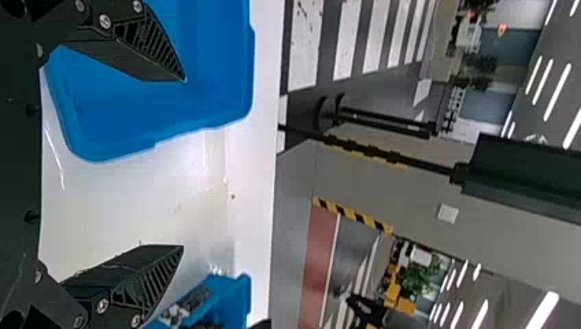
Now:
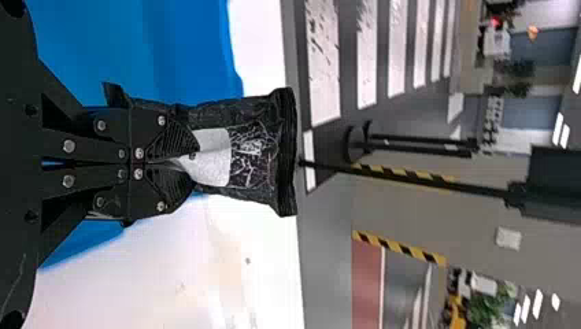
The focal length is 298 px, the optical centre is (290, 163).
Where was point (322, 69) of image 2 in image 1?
[304, 35]
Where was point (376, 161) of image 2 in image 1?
[343, 132]
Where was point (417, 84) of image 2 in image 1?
[390, 64]
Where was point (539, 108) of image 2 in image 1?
[494, 104]
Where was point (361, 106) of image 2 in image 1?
[336, 78]
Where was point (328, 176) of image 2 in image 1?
[298, 141]
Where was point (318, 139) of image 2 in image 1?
[292, 105]
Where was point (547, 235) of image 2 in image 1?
[479, 213]
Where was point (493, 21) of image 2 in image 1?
[470, 12]
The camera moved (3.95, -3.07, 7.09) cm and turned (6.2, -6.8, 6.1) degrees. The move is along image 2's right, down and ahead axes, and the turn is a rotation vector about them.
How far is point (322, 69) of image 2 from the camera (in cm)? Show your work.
Match in image 1: (304, 35)
Lens distortion: small
Without the rotation = (304, 35) rotated by (-6.2, 6.8, -6.1) degrees = (327, 68)
Disparity in x = 327 − 322 = 5 px, too small to triangulate
Depth by eye ≈ 200.8 cm
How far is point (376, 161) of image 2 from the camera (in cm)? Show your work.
Match in image 1: (343, 132)
Lens distortion: small
Without the rotation = (343, 132) rotated by (-6.2, 6.8, -6.1) degrees = (378, 156)
Disparity in y = 156 − 161 = -5 px, too small to triangulate
Depth by eye ≈ 261.3 cm
